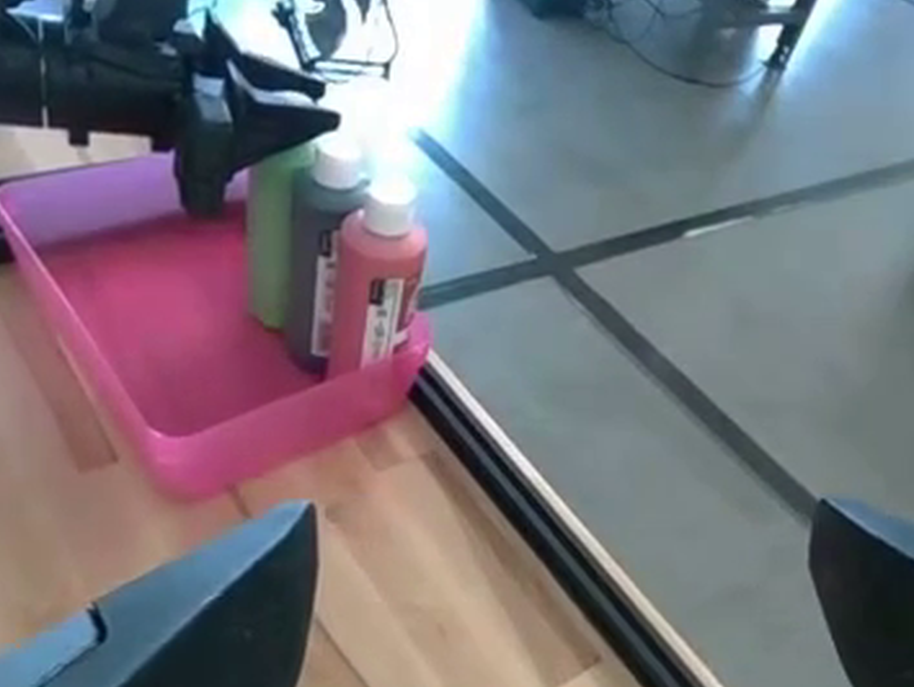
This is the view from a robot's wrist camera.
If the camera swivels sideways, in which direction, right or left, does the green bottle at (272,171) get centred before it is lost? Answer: Left
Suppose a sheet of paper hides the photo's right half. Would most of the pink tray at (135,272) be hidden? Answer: No
